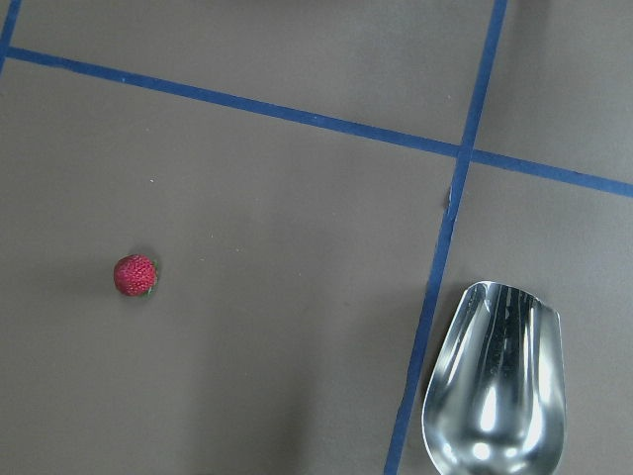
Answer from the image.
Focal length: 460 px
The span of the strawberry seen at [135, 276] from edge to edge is 0.032m.
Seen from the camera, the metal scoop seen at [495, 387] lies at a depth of 0.330m.
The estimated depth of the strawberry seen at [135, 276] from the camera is 0.346m.
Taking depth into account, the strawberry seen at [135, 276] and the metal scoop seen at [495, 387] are 0.278m apart.
